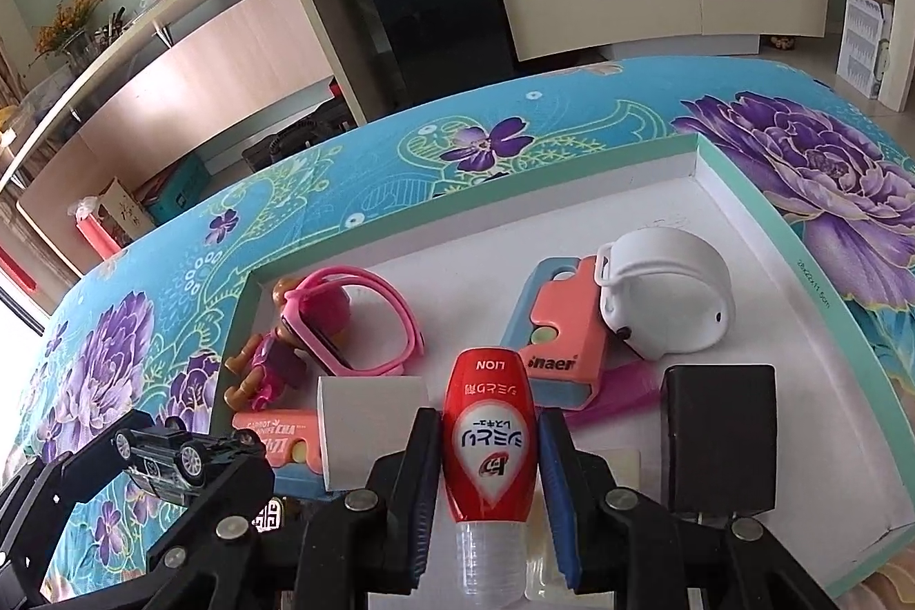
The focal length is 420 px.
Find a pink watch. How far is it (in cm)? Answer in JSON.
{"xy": [342, 275], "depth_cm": 18.5}
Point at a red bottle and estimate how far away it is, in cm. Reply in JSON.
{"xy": [488, 453], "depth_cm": 10.3}
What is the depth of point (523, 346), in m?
0.158
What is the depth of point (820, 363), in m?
0.143
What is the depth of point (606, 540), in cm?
6.9
